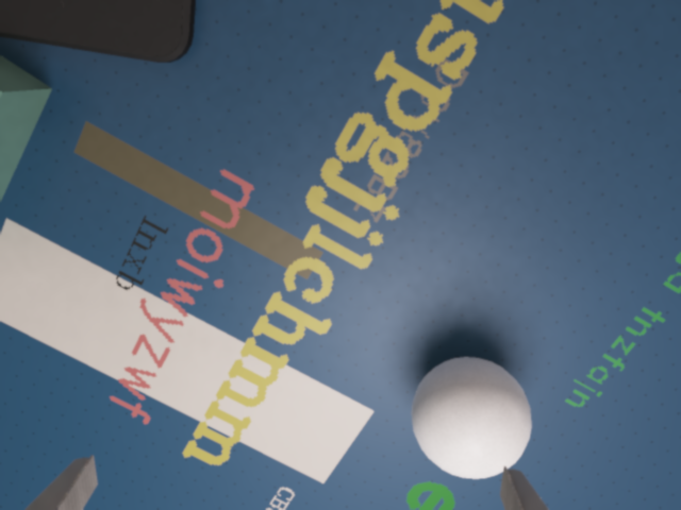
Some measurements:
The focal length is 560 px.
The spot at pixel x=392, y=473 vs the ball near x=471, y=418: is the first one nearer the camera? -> nope
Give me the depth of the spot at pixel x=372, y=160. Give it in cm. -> Roughly 19.9 centimeters.
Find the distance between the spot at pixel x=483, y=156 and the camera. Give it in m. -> The depth is 0.196 meters.
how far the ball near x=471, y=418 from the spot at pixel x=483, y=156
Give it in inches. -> About 3.5 inches.
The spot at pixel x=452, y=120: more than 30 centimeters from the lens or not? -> nope
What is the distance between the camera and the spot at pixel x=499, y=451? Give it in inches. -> Somewhere near 7.3 inches.
